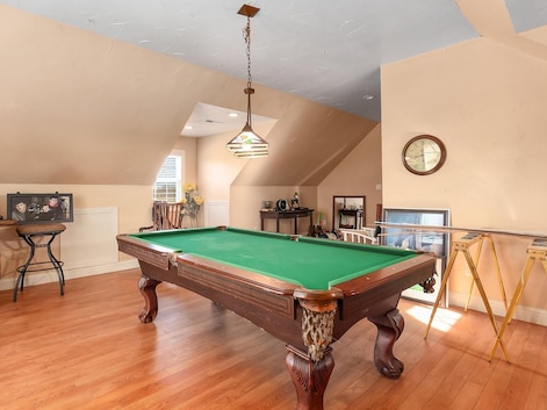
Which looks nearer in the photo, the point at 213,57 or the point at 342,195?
the point at 213,57

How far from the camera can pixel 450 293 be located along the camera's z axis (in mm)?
3656

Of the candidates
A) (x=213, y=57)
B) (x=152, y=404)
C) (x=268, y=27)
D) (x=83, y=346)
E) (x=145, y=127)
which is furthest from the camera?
(x=145, y=127)

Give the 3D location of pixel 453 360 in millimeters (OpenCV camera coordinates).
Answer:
(1290, 1135, 2500)

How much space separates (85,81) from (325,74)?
9.06 feet

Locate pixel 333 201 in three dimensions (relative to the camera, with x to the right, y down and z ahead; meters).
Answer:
(1.38, -0.08, 7.85)

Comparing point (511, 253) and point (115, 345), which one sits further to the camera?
point (511, 253)

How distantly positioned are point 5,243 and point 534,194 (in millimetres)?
5735

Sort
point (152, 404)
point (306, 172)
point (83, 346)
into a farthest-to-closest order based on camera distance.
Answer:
point (306, 172)
point (83, 346)
point (152, 404)

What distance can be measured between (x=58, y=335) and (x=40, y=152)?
2.26 meters

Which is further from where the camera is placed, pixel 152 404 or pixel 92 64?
pixel 92 64

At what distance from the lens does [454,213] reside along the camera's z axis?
360 cm

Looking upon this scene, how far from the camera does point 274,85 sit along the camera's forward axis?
442 cm

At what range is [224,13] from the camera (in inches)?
102

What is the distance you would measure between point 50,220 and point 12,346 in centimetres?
188

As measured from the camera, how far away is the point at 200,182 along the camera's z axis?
259 inches

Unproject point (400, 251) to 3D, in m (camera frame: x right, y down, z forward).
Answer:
(0.87, 0.33, 2.38)

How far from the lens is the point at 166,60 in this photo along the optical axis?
3.39 m

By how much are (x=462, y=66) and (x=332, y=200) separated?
4597 mm

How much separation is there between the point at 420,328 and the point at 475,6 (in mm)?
2639

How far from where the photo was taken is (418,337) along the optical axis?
2.86 metres

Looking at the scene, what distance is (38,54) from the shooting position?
2.71 metres

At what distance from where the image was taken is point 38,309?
3.05m
